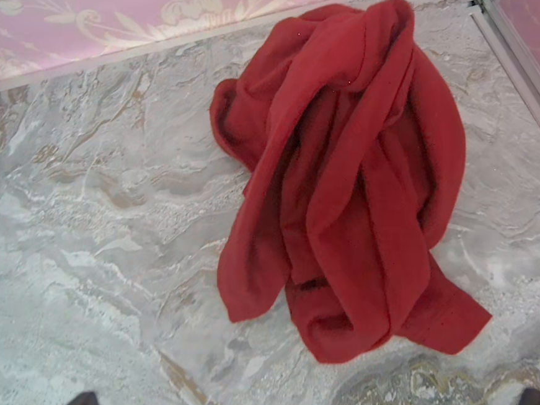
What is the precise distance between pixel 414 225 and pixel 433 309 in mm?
59

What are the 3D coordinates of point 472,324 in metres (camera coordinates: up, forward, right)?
(-0.071, 0.256, 0.127)

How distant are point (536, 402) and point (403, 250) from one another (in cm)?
15.8

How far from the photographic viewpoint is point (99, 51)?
18.29 inches

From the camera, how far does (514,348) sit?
26.9 cm

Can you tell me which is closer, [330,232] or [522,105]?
[330,232]

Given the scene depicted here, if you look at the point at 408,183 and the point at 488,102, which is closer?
the point at 408,183

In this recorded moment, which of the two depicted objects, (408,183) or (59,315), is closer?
(408,183)

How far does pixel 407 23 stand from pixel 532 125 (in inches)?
7.25

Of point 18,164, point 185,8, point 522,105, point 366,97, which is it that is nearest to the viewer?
point 366,97

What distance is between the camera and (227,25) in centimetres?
46.2

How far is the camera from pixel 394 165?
261 millimetres

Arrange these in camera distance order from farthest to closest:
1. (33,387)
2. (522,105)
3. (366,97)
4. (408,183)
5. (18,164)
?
(18,164), (522,105), (33,387), (408,183), (366,97)

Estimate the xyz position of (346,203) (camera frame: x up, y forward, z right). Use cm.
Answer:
(0.0, 24.3, 4.6)

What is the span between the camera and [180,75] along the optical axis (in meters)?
0.418

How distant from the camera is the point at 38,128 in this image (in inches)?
16.40

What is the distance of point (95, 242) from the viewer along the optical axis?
354 mm

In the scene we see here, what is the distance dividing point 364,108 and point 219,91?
17.4cm

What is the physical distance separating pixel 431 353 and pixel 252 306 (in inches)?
4.87

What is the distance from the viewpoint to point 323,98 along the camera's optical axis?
25.5 cm

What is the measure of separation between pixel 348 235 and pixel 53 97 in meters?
0.342

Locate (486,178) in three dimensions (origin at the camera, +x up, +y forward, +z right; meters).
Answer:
(0.018, 0.319, 0.174)

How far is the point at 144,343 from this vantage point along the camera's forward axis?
313 millimetres
